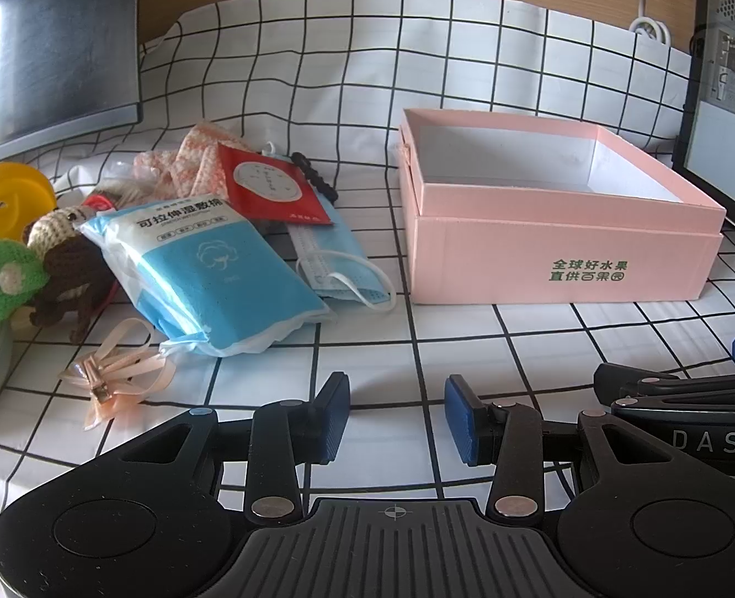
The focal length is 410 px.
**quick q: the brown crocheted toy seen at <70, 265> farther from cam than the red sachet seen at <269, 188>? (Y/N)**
N

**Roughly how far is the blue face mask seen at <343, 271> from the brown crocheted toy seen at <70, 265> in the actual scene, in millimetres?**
Approximately 147 mm

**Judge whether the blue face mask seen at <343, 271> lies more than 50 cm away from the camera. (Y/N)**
N

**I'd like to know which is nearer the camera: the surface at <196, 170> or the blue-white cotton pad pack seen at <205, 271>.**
The blue-white cotton pad pack seen at <205, 271>

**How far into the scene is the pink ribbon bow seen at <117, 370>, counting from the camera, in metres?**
Approximately 0.161 m

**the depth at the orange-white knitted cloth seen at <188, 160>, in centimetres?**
Approximately 27.9 cm

